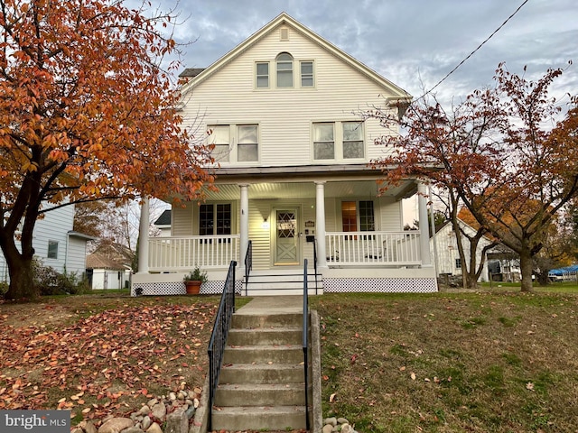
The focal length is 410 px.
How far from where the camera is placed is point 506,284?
25125mm

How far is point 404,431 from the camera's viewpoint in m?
4.37

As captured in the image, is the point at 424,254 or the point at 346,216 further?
the point at 346,216

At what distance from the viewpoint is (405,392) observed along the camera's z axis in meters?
5.02

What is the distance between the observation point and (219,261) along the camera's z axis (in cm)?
1262

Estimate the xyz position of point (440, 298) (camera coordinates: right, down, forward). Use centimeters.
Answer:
(339, 183, 911)

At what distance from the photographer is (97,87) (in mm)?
7629

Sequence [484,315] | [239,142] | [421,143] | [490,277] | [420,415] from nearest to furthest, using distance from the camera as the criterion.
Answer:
[420,415] → [484,315] → [421,143] → [239,142] → [490,277]

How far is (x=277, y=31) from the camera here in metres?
14.3

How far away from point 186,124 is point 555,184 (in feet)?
36.8

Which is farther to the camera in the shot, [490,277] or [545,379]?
[490,277]

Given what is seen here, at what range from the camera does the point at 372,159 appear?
12.7 meters

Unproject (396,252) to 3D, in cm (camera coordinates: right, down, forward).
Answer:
(315, 104, 1188)

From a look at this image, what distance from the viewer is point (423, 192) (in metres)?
11.6

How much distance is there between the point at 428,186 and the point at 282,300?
20.5 ft

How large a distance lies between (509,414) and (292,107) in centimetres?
1115

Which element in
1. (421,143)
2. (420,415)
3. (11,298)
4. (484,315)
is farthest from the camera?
(421,143)

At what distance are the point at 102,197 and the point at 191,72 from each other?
31.5 ft

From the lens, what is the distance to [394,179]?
10844 millimetres

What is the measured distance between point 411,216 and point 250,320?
3830 centimetres

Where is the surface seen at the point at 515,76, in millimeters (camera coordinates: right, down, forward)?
(6023, -3739, 10820)

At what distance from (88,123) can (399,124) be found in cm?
893

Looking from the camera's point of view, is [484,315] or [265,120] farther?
[265,120]
